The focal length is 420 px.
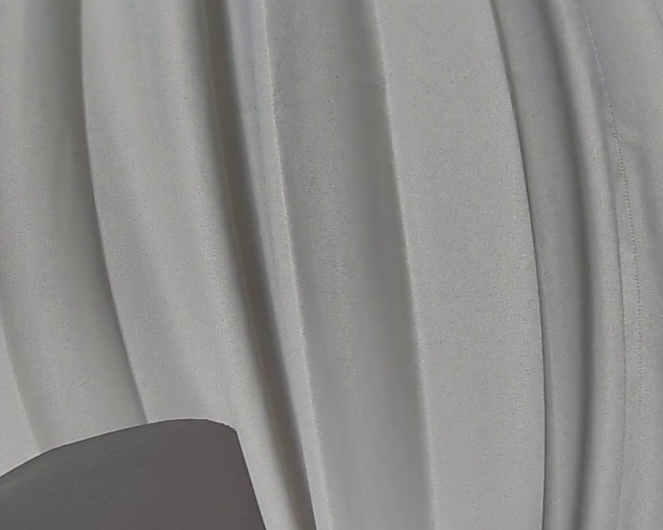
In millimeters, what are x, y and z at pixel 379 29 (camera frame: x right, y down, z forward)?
(52, -279, 479)

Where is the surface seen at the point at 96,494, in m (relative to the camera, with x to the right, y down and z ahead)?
(-0.262, 0.230, 0.369)

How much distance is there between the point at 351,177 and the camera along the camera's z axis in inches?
16.09

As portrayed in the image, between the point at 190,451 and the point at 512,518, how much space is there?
380 mm

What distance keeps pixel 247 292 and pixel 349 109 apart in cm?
21.2

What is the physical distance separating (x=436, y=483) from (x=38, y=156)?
24.53 inches

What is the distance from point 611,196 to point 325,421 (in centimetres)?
35.6

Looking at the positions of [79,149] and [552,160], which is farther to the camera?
[79,149]

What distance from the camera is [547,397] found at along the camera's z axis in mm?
386

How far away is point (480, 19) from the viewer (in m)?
0.41

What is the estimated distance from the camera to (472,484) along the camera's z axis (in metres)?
0.40

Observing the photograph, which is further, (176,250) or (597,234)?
(176,250)

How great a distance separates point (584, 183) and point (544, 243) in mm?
74

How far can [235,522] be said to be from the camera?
43.5cm

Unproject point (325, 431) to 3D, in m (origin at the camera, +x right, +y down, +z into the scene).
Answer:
(-0.006, 0.147, 0.351)

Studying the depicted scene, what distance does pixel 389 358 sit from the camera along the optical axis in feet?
1.34

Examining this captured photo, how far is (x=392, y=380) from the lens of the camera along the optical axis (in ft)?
1.34

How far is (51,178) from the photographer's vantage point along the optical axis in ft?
1.55

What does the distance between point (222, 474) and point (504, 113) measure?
1.651 feet

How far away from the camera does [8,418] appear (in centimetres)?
40.0
